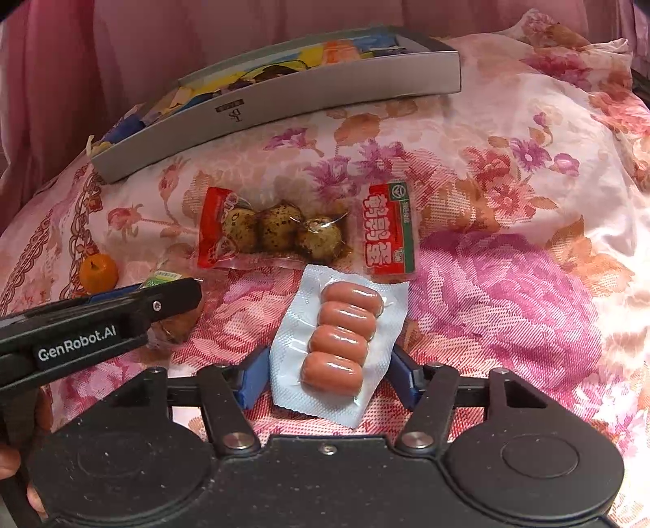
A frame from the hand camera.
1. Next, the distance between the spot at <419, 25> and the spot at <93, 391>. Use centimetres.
roughly 68.9 cm
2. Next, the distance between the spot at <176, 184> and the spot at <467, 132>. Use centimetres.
roughly 23.4 cm
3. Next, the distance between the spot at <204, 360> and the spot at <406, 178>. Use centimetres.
roughly 17.3 cm
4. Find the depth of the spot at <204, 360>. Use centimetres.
roughly 16.8 cm
